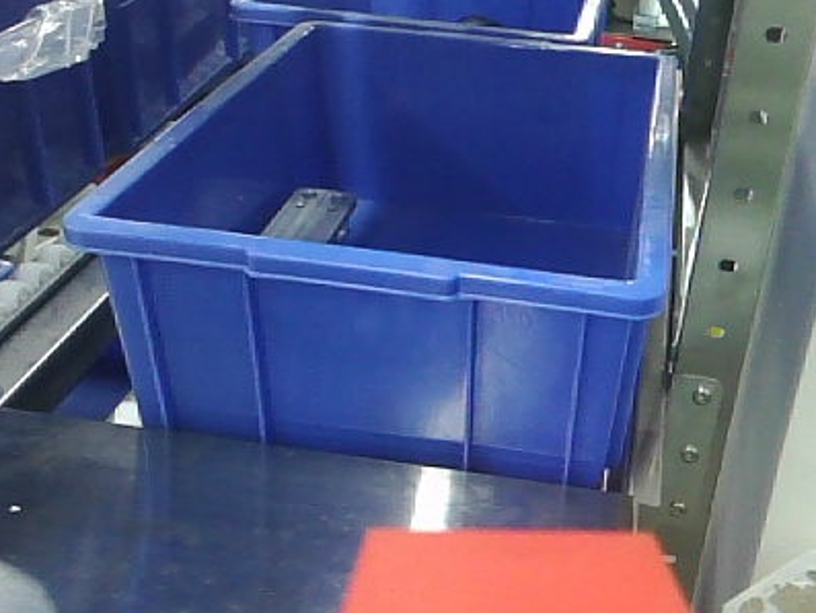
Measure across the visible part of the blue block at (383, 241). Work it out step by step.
Real size: about 35.2 cm
Opposite edges: (80, 205), (668, 276)
Size in pixels = sqrt((668 - 80)^2 + (276 - 205)^2) = 592 px
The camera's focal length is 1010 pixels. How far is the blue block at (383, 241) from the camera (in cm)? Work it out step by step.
Depth = focal length * real size / size in pixels = 1010 * 35.2 / 592 = 60.1 cm
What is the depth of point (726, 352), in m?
0.730
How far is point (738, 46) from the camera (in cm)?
63.8
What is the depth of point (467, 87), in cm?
96.4
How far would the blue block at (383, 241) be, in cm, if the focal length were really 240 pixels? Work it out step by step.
Depth = focal length * real size / size in pixels = 240 * 35.2 / 592 = 14.3 cm
